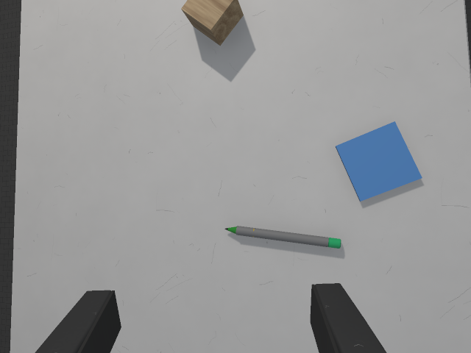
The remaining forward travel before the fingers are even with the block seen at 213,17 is 0.351 m.
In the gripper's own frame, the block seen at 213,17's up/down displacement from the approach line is 0.130 m up.
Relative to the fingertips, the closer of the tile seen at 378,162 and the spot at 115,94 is the tile seen at 378,162.
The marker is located 0.292 m from the end effector's fingertips.
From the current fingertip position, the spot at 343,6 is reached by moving 0.139 m right, 0.143 m up and 0.363 m forward.
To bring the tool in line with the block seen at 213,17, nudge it left.
